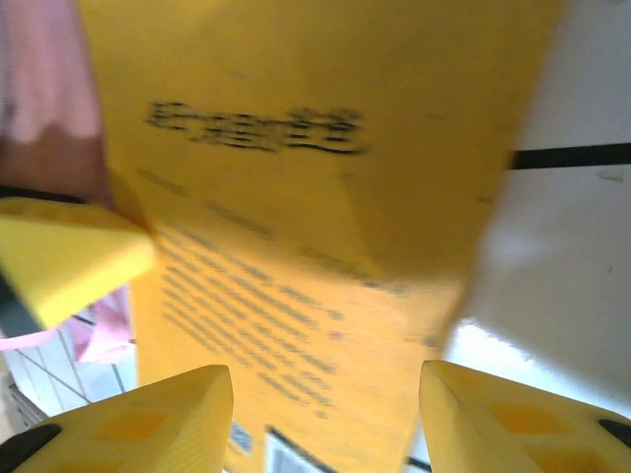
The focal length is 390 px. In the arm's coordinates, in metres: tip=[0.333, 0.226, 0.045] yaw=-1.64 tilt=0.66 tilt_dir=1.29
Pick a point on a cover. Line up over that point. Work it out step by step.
Cover: pixel (296, 197)
Where the gripper would land: (373, 338)
Error right in the picture ≈ -0.023 m
Error up in the picture ≈ 0.040 m
Picture right, in the arm's axes = (cos(yaw), sin(yaw)) = (cos(-1.64), sin(-1.64)) = (-0.069, -0.998)
Picture up, in the arm's axes = (-sin(yaw), cos(yaw)) = (0.998, -0.069)
Move = error right × picture right + error up × picture up = -0.023 × (-0.069, -0.998) + 0.040 × (0.998, -0.069) = (0.042, 0.020) m
Goal = tip + move = (0.333, 0.226) + (0.042, 0.020) = (0.375, 0.246) m
Length of the move = √(0.042² + 0.020²) = 0.047 m
Lined up before moving (within 0.02 m)? 0.047 ≥ 0.02, so no
